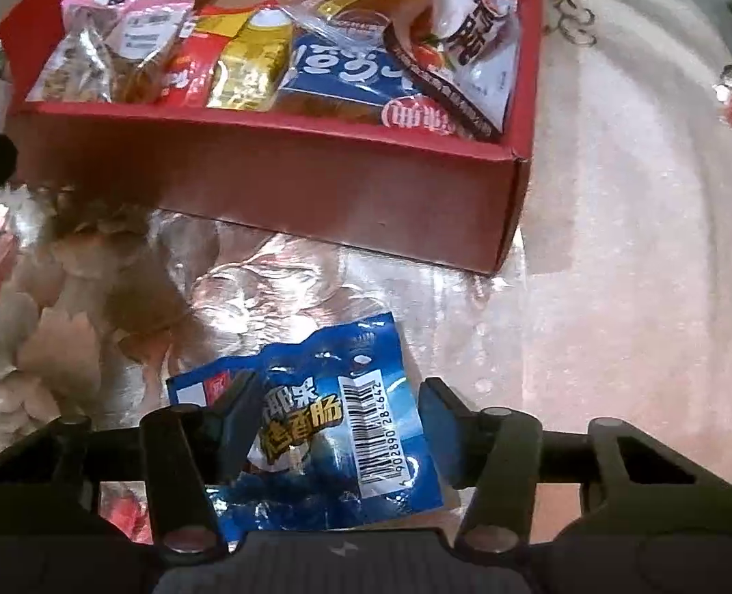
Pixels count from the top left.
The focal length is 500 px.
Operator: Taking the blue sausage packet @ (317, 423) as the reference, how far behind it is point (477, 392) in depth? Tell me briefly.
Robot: The front-to-back separation from the blue sausage packet @ (317, 423) back to point (477, 392) is 0.035 m.
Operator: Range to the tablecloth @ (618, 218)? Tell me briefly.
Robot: From where the picture was taken, the tablecloth @ (618, 218) is about 0.189 m away.
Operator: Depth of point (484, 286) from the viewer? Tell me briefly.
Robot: In this image, the depth of point (484, 286) is roughly 0.186 m.
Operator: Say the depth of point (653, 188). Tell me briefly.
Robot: The range from the camera to point (653, 188) is 0.192 m.
